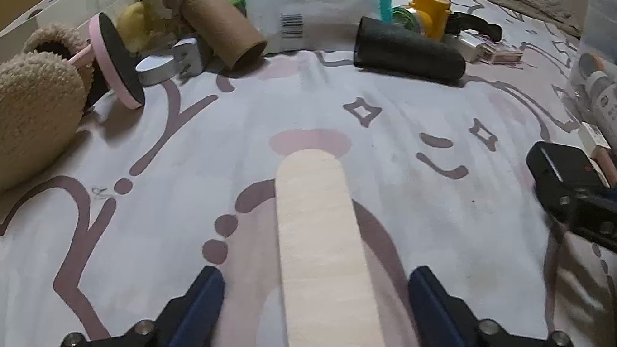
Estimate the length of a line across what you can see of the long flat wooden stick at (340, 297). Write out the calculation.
Physical size ~ 3.6 cm
Edge pixels: (284, 307), (374, 291)
Size in the image = sqrt((374 - 284)**2 + (307 - 291)**2) = 91 px
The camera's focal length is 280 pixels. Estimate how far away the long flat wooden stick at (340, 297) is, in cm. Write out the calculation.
Distance from the camera = focal length * physical size / size in the image = 280 * 3.6 / 91 = 11.1 cm
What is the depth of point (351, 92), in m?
0.20
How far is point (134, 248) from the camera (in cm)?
11.9
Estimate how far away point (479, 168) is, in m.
0.15
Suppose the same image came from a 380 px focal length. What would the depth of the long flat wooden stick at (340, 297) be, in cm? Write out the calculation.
Distance from the camera = focal length * physical size / size in the image = 380 * 3.6 / 91 = 15.0 cm
